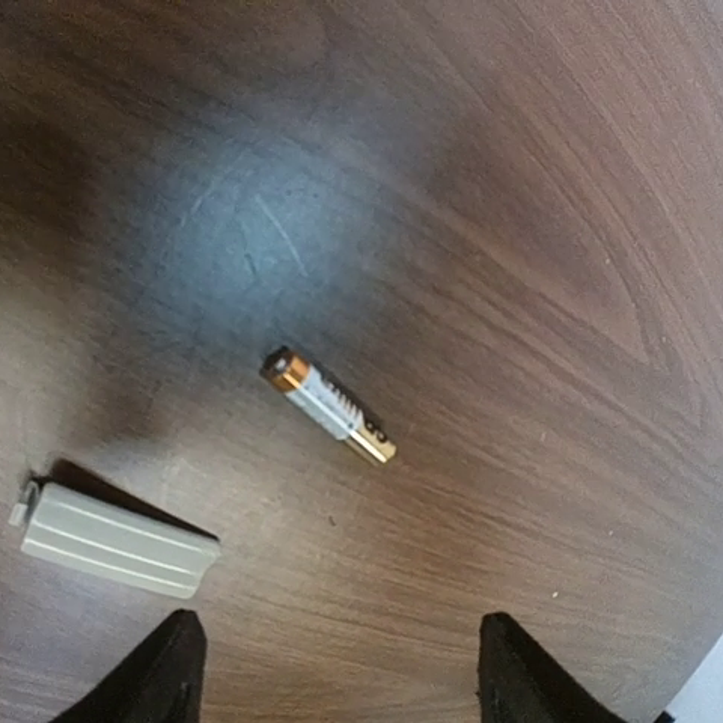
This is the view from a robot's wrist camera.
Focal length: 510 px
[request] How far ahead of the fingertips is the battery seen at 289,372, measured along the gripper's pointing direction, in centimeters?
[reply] Close to 5.4 centimeters.
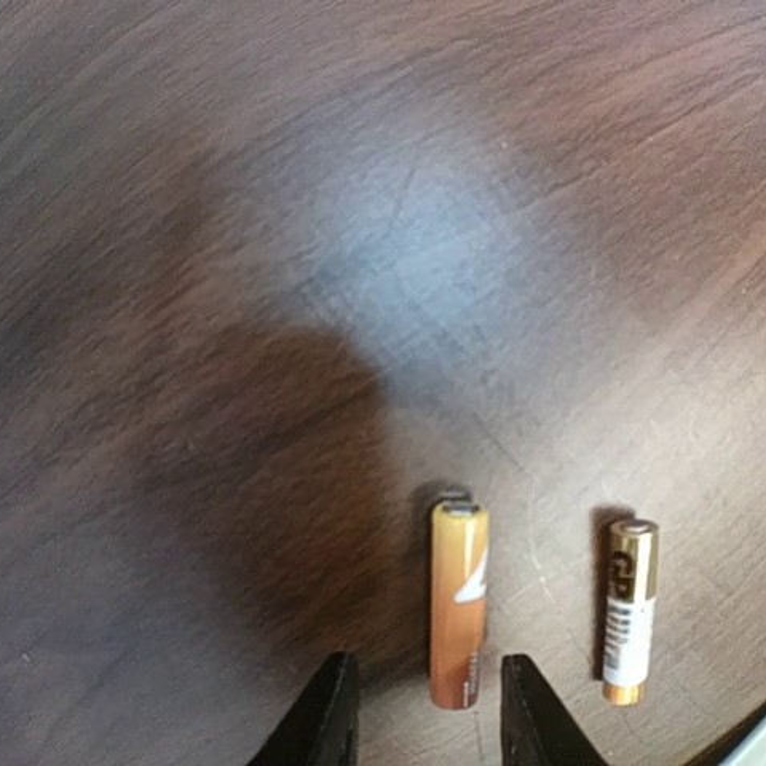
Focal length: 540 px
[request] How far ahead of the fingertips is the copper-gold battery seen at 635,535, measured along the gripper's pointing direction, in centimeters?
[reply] Close to 1.9 centimeters.
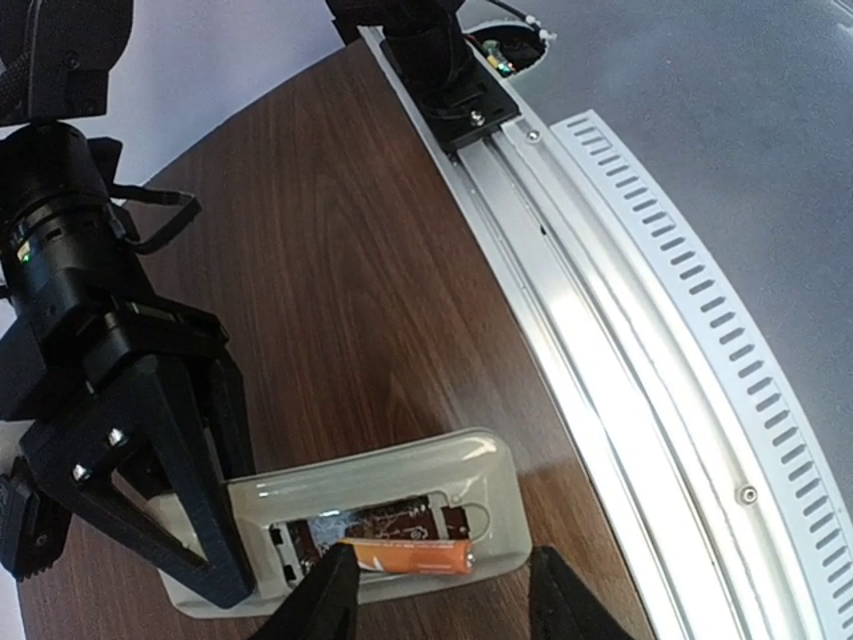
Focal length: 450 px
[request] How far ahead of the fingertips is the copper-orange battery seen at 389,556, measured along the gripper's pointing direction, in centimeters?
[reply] Close to 1.7 centimeters.
